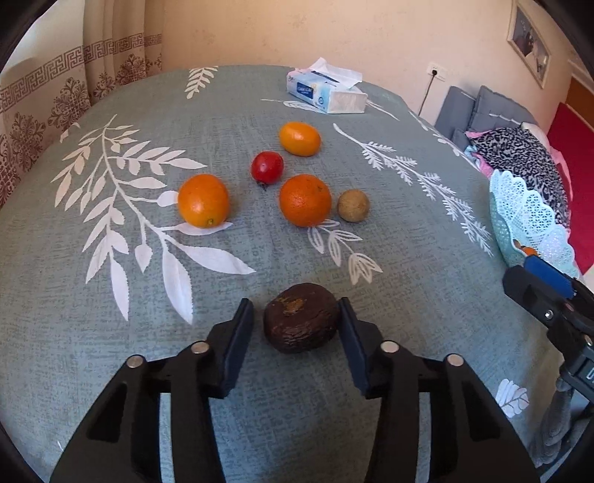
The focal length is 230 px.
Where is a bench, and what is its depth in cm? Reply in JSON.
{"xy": [407, 297], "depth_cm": 14.7}
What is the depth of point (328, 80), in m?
0.31
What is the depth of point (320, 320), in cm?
10.4
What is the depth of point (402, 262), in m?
0.17
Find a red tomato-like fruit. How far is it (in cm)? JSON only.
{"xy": [267, 167], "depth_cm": 17.8}
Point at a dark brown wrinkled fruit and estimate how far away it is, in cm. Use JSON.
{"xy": [300, 317], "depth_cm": 10.4}
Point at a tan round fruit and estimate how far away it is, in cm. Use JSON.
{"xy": [353, 205], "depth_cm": 16.8}
